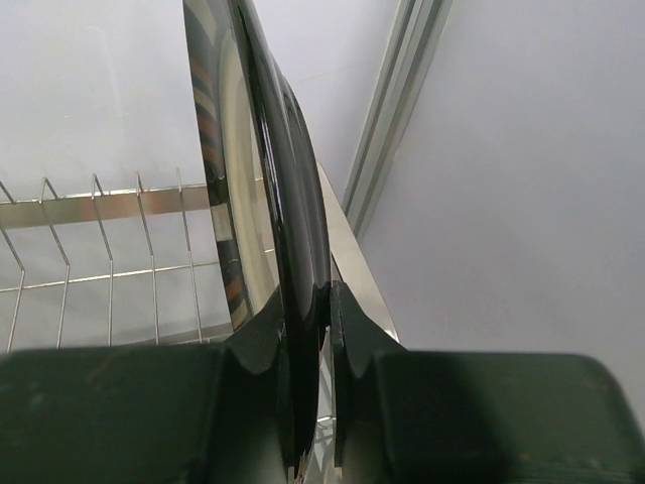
More than 700 millimeters between the camera and point [540, 329]? Return a boolean.
False
In this picture, how far from the camera is point [287, 189]?
102 millimeters
Can you estimate how far point [413, 286] is from point [197, 234]?
252 millimeters
In terms of distance from the camera, does point [413, 286] exceed point [190, 314]? Return a boolean.
False
What's the camera depth reading for point [577, 121]?
243 millimeters
